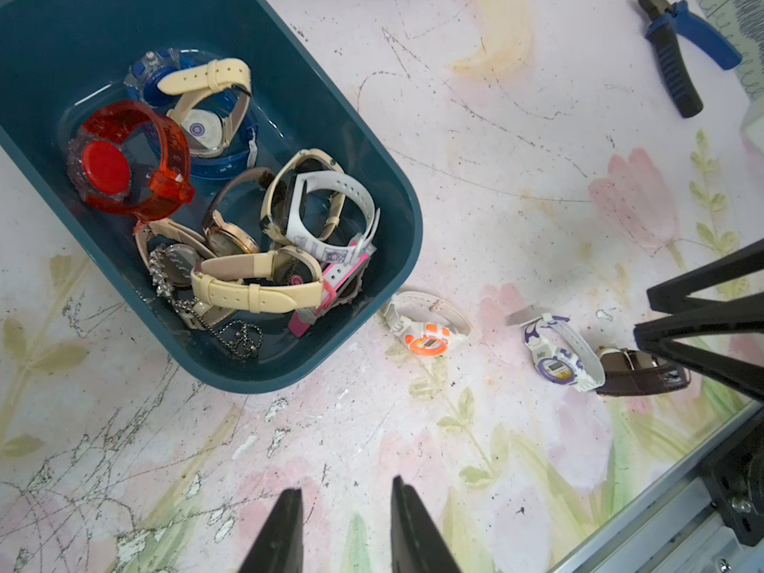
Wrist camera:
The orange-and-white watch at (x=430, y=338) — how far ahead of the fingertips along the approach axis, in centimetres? Roughly 15.1 cm.
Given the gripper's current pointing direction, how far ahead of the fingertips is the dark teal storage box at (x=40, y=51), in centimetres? 18.7 cm more.
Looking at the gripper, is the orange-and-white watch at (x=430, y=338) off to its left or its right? It's right for the orange-and-white watch at (x=430, y=338).
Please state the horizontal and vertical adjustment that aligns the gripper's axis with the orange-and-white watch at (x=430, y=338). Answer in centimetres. It's 5.8 cm right and 4.3 cm down in the gripper's frame.
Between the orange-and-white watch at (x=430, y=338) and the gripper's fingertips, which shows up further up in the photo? The orange-and-white watch at (x=430, y=338) is further up in the photo.
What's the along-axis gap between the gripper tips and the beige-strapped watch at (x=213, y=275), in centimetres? The beige-strapped watch at (x=213, y=275): 13.3 cm.
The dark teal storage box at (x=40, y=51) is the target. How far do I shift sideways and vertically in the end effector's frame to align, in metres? The in-plane displacement from the gripper axis to the dark teal storage box at (x=40, y=51) amounts to 0.180 m left and 0.120 m up.
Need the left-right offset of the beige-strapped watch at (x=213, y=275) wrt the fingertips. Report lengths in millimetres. Looks like 79 mm left.
